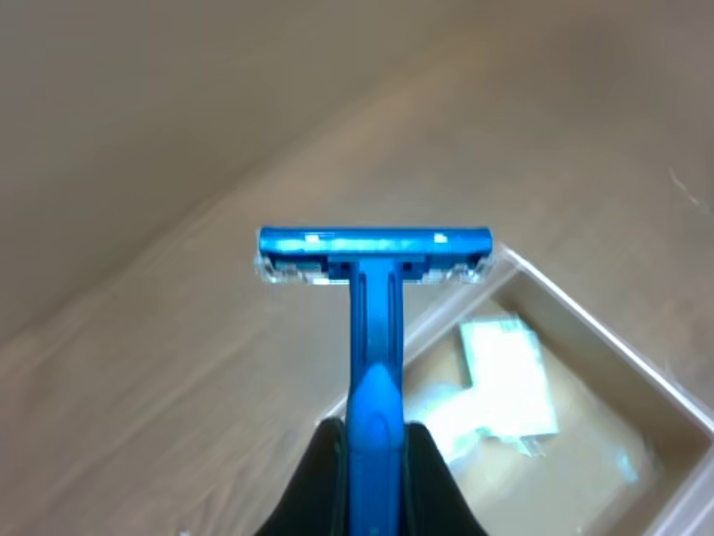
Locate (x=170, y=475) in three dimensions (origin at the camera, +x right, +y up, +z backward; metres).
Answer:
(-0.160, -0.179, -0.422)

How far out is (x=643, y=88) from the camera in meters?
0.532

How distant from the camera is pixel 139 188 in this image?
0.454 meters

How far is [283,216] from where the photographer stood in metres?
0.519

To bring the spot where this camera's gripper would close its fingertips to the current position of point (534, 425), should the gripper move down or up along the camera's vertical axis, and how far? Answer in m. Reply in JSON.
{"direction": "down", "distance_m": 0.092}

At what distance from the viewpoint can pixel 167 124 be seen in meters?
0.419

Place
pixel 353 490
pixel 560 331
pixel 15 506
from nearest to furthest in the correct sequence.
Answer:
pixel 353 490 < pixel 560 331 < pixel 15 506

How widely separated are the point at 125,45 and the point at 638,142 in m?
0.492

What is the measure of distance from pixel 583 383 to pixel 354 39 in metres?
0.380

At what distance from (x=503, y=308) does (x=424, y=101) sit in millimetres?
265

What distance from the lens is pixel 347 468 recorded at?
7.6 cm

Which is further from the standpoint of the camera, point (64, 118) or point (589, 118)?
point (589, 118)

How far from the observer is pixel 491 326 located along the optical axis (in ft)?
1.405

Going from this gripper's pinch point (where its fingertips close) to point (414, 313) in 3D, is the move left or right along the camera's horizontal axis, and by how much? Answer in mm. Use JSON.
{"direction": "right", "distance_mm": 51}

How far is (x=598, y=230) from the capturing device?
46.6cm

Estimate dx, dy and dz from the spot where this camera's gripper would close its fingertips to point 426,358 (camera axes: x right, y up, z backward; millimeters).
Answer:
(59, -47, -340)

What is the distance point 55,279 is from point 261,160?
0.231 metres

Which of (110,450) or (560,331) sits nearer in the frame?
(560,331)

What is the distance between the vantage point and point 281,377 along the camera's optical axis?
17.61 inches

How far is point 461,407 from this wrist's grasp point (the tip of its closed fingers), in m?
0.341

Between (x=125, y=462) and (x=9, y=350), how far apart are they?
0.576 feet

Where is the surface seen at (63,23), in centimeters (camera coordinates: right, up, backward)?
(-18.6, 15.6, -31.4)

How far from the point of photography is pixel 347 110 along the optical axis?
0.539 m

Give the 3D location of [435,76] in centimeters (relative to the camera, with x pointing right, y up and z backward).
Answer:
(9.3, 22.6, -56.6)

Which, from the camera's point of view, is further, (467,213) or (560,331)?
(467,213)

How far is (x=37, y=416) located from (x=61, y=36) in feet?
1.100

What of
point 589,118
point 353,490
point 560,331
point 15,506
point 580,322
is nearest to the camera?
point 353,490
